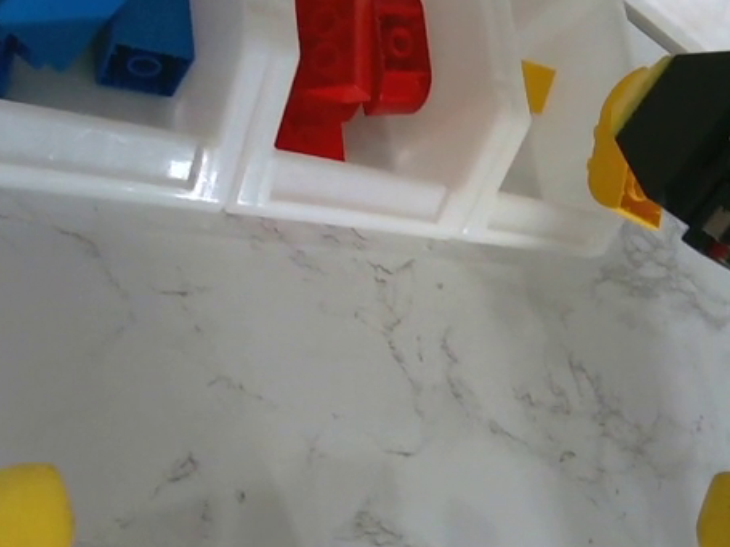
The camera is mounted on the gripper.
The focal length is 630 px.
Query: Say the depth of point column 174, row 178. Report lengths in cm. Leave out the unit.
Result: 23.6
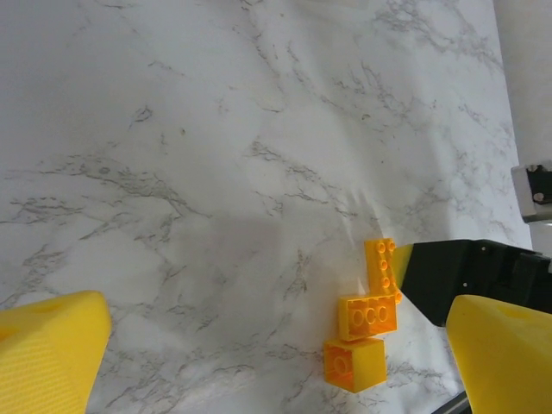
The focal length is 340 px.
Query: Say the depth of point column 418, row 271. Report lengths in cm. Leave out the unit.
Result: 23.2
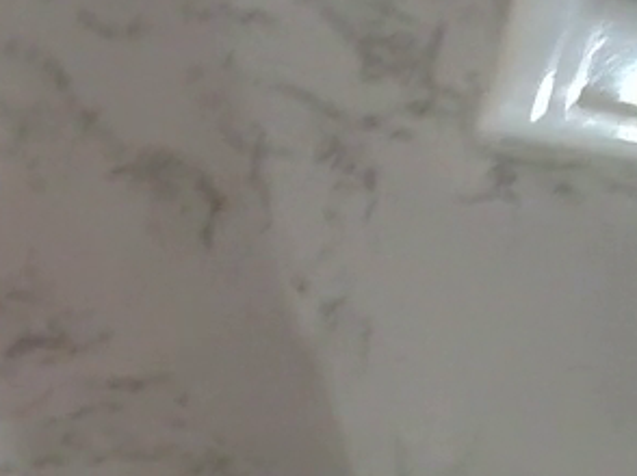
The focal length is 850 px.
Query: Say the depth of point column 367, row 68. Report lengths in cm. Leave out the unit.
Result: 18.8
